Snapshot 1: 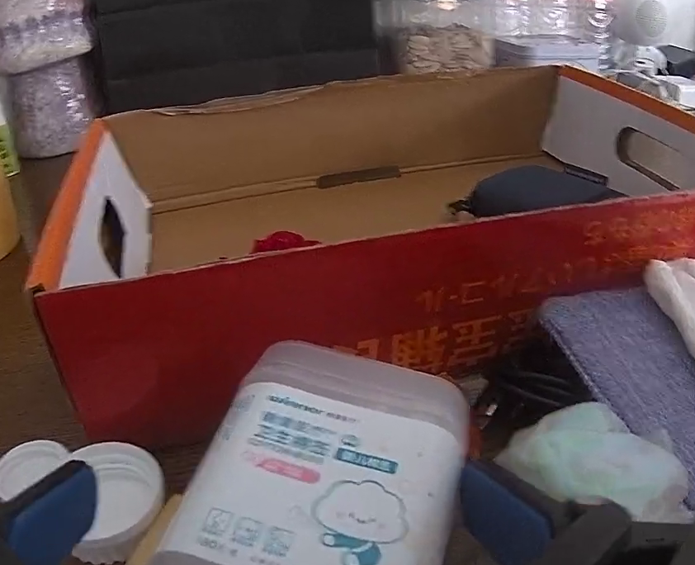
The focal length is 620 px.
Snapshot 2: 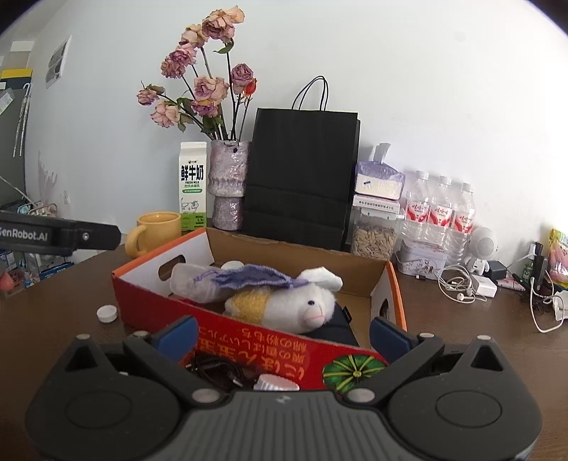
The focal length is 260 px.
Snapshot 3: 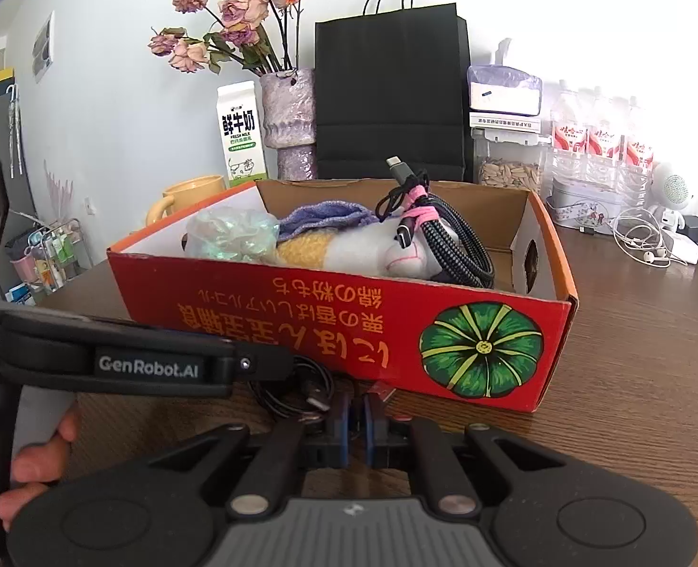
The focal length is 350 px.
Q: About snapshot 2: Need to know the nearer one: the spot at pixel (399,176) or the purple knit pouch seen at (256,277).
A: The purple knit pouch seen at (256,277), it seems.
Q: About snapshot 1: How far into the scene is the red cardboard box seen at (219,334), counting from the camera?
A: I'd say 182 millimeters.
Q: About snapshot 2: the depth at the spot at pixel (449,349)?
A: 77 millimeters from the camera.
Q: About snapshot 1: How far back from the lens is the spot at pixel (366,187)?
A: Around 401 millimeters.
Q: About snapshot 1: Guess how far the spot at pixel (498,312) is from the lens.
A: 208 millimeters.
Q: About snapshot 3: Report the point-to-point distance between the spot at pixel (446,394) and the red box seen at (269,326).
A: Roughly 107 millimeters in a straight line.
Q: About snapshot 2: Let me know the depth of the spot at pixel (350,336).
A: I'd estimate 278 millimeters.
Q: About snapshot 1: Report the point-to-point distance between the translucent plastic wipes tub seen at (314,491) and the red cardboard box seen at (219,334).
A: I'd say 67 millimeters.
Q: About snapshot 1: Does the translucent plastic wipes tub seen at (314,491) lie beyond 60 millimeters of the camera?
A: yes
